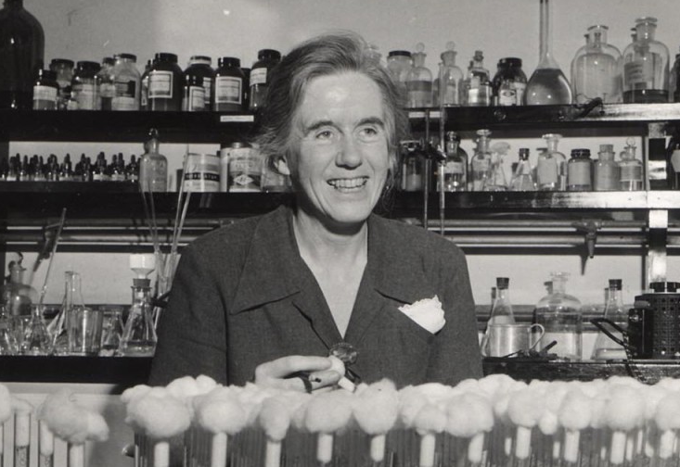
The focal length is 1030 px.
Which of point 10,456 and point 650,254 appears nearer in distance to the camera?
point 10,456

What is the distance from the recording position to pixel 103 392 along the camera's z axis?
2.64 meters

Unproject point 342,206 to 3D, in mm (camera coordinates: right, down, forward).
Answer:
(5, -47, 1798)

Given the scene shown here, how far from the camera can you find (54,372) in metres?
2.62

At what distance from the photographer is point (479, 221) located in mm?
3211

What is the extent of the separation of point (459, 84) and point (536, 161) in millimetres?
343

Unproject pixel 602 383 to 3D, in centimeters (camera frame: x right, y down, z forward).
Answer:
(30, 17, 118)

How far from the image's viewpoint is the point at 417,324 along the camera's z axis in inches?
73.5

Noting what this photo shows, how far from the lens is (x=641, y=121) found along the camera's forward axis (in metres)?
2.99

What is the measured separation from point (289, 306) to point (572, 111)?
1479 millimetres

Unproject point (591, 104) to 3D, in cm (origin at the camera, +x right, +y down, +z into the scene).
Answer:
(71, -37, 294)

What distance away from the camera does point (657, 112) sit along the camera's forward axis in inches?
117

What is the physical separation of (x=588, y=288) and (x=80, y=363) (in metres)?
1.58

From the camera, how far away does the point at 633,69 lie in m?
3.08

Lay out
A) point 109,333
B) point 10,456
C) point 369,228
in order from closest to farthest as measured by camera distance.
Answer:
point 369,228 → point 10,456 → point 109,333

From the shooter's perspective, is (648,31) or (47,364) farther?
(648,31)

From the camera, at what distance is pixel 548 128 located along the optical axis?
10.6 ft

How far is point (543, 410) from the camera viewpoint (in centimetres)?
104

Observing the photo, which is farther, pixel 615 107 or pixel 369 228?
pixel 615 107

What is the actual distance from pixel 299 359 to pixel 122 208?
1820mm

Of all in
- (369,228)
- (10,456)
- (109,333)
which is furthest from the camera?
(109,333)

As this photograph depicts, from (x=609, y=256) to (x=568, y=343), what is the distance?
386 mm

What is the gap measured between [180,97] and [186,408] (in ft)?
7.65
